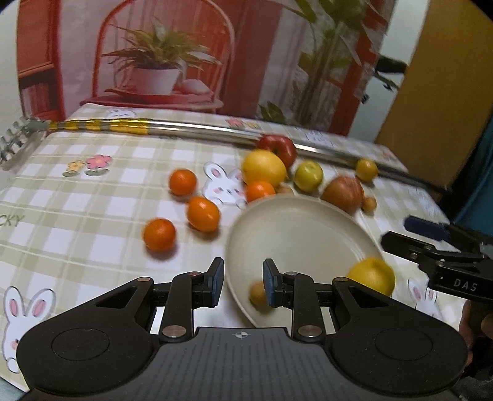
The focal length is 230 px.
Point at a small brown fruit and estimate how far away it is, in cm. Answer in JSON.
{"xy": [258, 295], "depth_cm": 19.3}
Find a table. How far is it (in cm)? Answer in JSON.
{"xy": [92, 222], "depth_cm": 22.4}
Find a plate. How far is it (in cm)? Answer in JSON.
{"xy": [295, 228], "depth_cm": 27.6}
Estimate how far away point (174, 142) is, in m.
0.374
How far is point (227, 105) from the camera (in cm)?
68.4
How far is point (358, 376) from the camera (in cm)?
3.8
